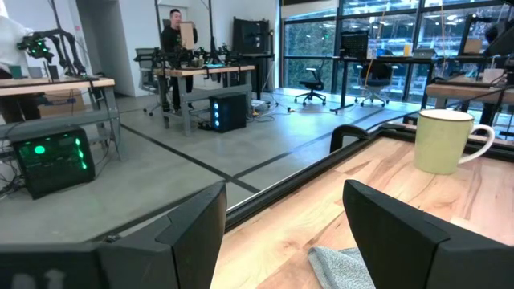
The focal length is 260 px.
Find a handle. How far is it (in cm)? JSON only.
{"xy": [463, 160], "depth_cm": 56.9}
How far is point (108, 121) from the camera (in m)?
2.715
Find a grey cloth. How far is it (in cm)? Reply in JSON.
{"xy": [340, 268], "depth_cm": 28.1}
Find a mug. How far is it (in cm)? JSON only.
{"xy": [445, 125], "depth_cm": 49.6}
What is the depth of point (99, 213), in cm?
189.7
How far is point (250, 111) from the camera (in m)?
3.972
